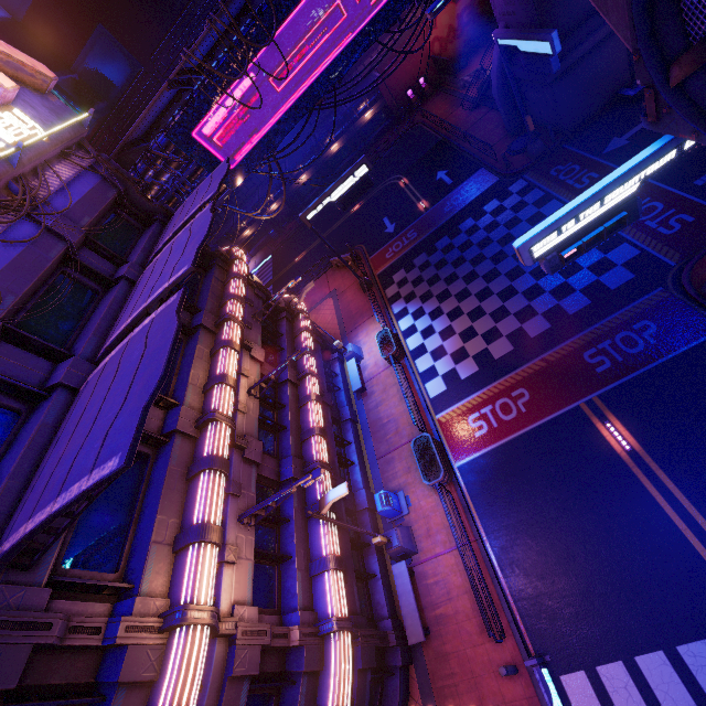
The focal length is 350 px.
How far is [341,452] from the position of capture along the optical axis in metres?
18.3

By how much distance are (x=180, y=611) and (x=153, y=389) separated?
5.00 m

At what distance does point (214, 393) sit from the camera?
1149 cm

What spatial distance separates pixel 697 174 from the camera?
1522 centimetres

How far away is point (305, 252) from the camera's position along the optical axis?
38156 mm

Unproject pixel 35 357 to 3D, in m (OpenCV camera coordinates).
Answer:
(-7.85, 0.12, 8.74)

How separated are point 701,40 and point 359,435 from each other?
17572 mm

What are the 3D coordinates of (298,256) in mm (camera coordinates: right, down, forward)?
(-5984, -10579, 38688)

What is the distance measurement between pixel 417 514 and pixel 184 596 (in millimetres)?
10055

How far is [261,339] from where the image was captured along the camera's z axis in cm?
1839

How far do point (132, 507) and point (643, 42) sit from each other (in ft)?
46.3

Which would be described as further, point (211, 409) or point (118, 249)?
point (118, 249)

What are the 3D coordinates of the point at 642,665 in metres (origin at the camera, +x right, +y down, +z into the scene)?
(7.63, 8.24, 9.30)

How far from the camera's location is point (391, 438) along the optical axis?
59.0ft

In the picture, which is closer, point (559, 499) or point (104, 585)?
point (104, 585)

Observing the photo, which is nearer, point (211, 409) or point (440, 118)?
point (211, 409)

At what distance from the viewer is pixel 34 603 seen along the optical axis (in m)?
5.98

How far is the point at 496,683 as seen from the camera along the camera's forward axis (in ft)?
35.3

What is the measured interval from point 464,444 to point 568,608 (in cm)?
631

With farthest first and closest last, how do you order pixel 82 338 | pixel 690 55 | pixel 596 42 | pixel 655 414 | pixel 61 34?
pixel 61 34
pixel 596 42
pixel 655 414
pixel 82 338
pixel 690 55

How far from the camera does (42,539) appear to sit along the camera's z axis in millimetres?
6625

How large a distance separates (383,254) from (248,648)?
82.2ft

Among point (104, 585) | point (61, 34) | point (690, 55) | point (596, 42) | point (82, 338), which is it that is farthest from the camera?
point (61, 34)
